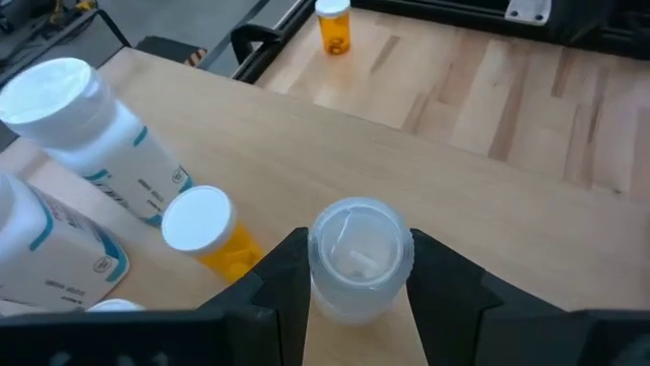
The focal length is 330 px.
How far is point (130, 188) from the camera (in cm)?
16.0
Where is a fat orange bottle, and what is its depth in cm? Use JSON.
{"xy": [206, 233], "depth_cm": 11.3}
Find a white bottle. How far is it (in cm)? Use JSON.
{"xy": [62, 110], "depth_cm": 12.6}
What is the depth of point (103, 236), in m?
0.17
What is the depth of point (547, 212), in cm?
16.5
